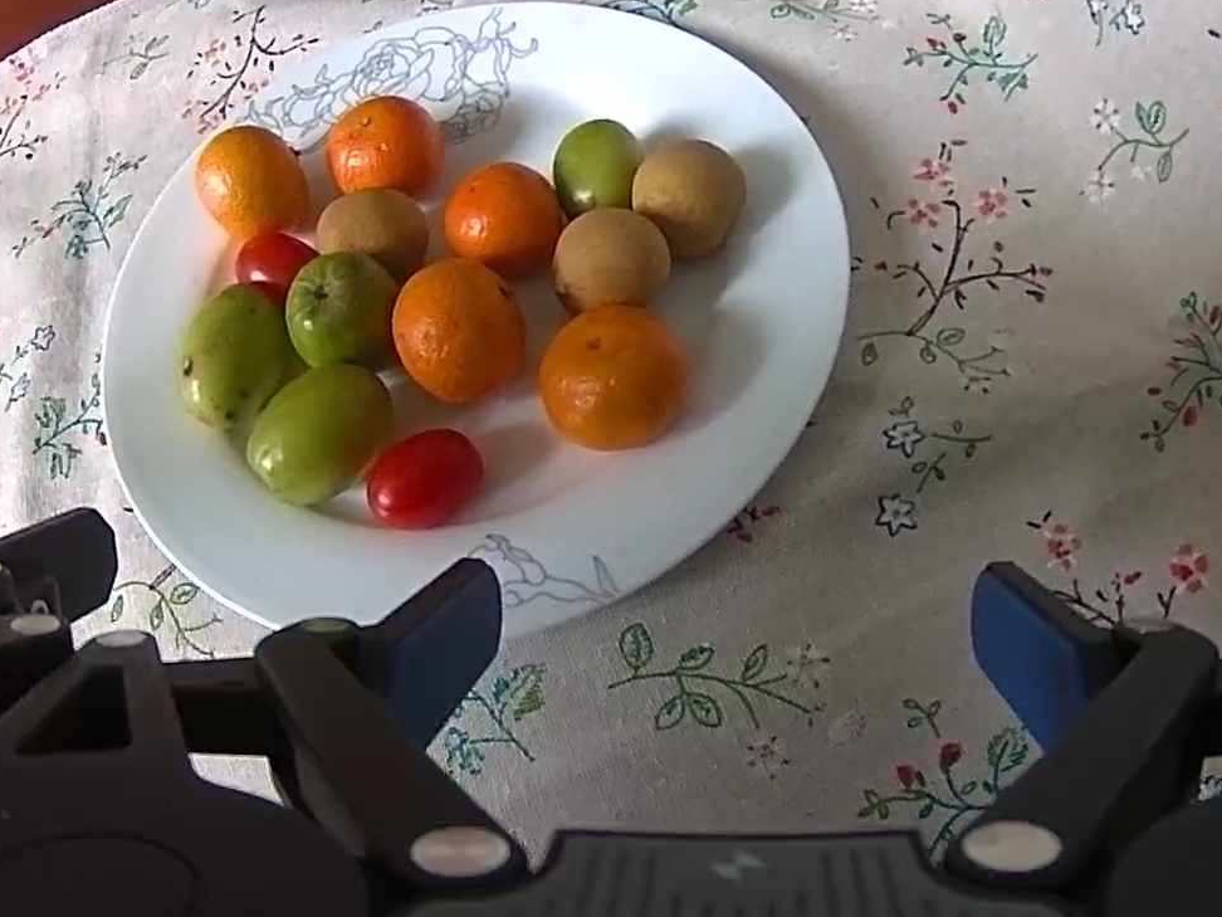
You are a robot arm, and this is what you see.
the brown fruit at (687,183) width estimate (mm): 25
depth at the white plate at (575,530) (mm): 194
